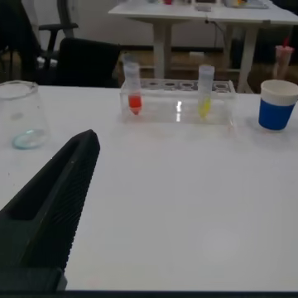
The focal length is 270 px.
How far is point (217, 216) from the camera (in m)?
0.39
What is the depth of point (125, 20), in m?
3.19
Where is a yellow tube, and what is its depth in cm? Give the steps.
Position in the image: (204, 93)
Edges: (203, 118), (207, 64)
Apparent span = sqrt((207 - 203)^2 + (118 - 64)^2) = 54 px
Physical span: about 11.1 cm
Distance = focal length * physical span / apparent span = 270 * 11.1 / 54 = 55.5 cm
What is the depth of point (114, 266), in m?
0.33
